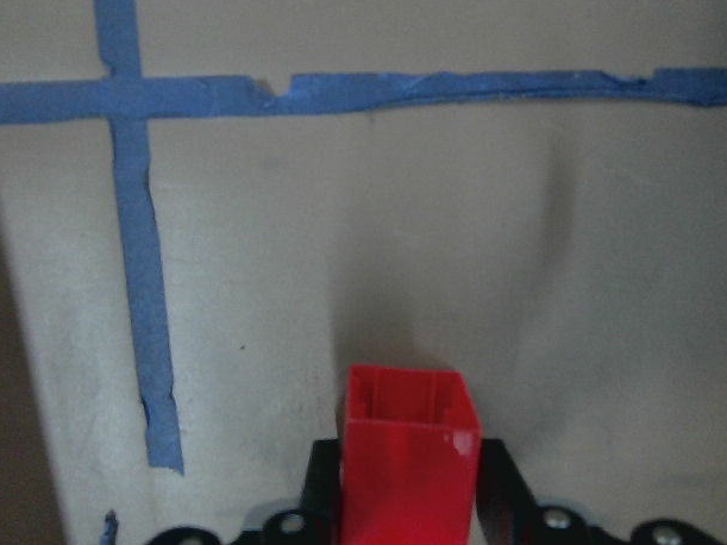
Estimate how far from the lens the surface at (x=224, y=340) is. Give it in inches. Around 6.0 in.
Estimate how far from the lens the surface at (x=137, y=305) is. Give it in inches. Around 5.9 in.
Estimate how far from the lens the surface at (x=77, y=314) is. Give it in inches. Around 5.9 in.
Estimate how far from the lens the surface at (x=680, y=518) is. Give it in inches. Around 6.5 in.
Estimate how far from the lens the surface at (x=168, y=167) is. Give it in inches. Around 5.6 in.
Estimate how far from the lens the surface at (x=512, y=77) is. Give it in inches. Around 5.3 in.
